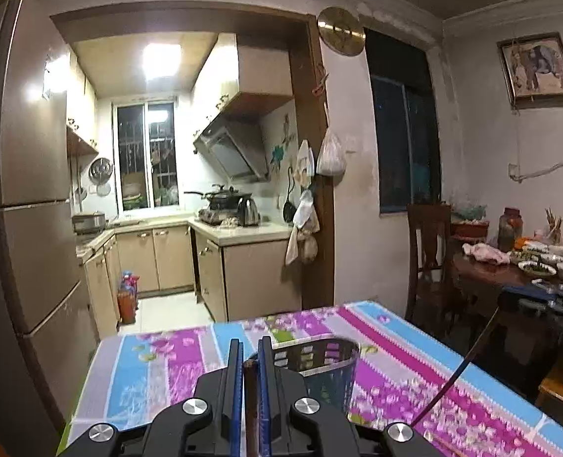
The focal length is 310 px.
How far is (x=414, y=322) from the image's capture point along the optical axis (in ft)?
6.476

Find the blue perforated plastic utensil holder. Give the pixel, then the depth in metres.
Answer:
[329, 378], 0.337 metres

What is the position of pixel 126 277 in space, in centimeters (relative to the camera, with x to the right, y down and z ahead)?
(-150.2, 44.8, 266.0)

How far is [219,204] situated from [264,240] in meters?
0.739

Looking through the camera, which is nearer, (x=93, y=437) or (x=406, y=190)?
(x=93, y=437)

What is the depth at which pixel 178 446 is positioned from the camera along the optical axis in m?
0.055

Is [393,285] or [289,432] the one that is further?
[393,285]

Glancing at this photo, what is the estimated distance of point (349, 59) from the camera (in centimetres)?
166.4

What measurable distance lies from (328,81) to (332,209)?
746mm

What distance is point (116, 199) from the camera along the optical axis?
3110 mm

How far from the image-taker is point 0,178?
514 millimetres

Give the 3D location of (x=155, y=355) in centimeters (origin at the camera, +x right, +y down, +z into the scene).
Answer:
(-27.5, 27.6, 58.7)

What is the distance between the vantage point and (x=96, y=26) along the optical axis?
115.7 cm

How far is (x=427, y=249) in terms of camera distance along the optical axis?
6.561 feet

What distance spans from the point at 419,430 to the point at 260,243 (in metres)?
1.533

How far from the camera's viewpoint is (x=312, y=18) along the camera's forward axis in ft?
5.009

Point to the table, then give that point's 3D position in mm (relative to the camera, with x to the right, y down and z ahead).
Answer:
(472, 405), at (346, 288, 387)

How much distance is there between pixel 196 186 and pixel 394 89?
245.3 cm

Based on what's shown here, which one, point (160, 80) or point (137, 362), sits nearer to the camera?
point (137, 362)
